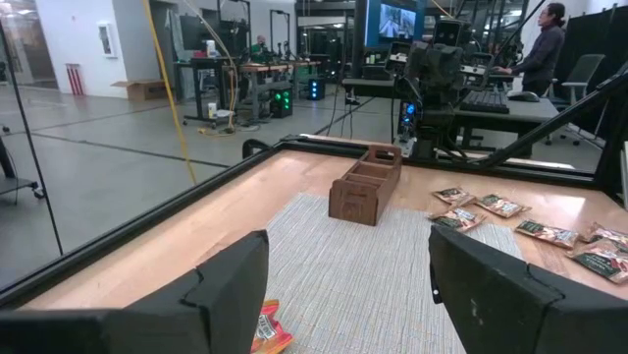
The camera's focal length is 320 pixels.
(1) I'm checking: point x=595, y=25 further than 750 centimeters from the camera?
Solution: No.
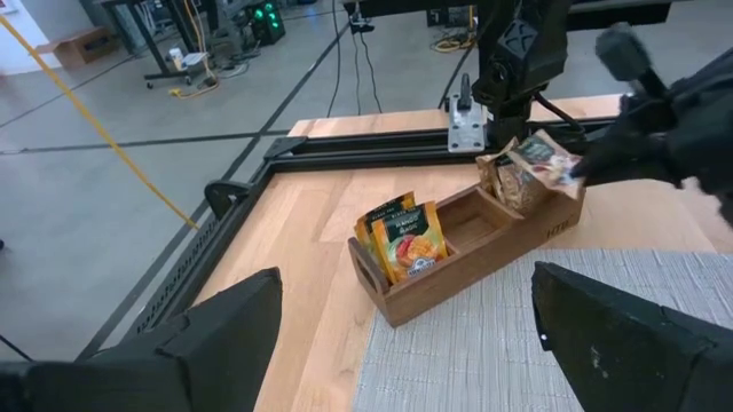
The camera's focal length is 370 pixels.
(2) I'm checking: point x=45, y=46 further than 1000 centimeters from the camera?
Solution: No.
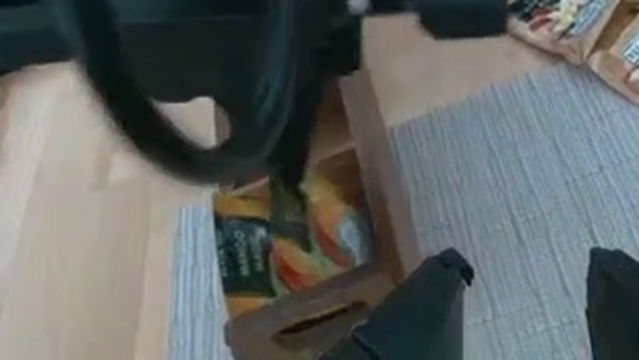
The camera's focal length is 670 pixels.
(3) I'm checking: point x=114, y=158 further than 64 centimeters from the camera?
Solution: No.
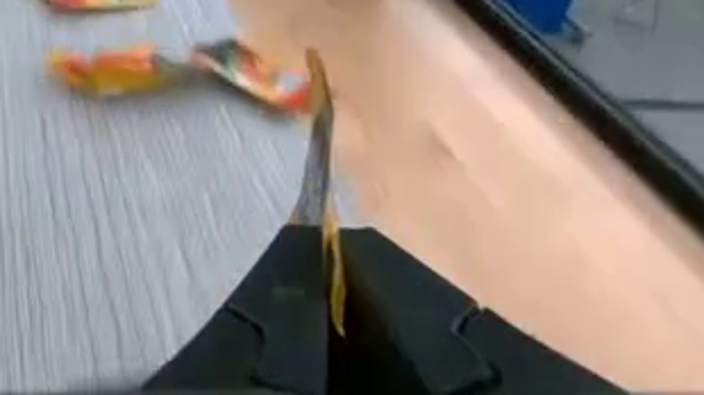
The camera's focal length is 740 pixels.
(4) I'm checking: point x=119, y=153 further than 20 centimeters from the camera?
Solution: Yes.
